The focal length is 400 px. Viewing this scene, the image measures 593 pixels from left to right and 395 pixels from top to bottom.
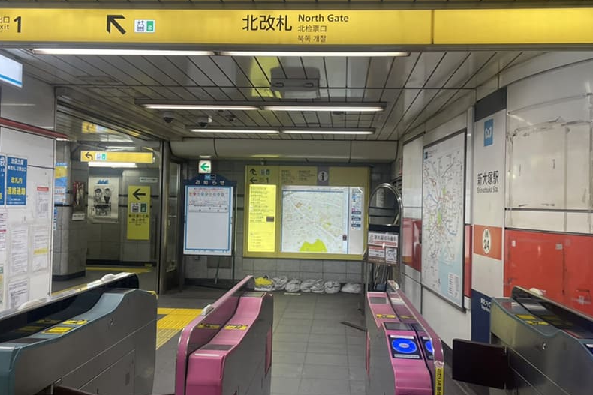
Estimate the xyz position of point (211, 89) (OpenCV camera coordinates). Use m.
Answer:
(-0.93, -1.18, 4.43)

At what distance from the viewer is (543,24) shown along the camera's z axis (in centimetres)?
213

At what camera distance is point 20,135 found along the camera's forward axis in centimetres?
399

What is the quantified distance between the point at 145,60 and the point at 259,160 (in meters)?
5.06

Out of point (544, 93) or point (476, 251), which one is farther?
point (476, 251)

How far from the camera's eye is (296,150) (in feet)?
24.2

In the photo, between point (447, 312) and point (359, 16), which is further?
point (447, 312)

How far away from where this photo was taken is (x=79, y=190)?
9.37m

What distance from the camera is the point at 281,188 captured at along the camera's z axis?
848 cm

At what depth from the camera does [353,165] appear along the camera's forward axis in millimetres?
8413

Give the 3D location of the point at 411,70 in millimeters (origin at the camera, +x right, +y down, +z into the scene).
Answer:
(1028, -1132, 3563)

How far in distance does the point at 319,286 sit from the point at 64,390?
650 centimetres

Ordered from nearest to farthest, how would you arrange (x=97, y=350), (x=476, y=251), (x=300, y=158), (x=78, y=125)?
(x=97, y=350), (x=476, y=251), (x=78, y=125), (x=300, y=158)

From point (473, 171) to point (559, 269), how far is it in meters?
1.44

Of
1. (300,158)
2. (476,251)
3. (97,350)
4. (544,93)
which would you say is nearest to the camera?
(97,350)

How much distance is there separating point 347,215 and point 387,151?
1703 millimetres

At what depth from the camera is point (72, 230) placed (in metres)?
8.97

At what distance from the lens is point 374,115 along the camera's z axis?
546cm

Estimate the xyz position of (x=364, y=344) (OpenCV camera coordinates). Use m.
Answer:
(0.87, 1.89, 4.97)

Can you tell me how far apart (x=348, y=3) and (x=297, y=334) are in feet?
13.8

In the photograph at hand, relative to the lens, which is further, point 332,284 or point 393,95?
point 332,284

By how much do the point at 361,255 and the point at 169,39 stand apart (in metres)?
6.63

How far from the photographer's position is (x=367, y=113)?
5359 mm
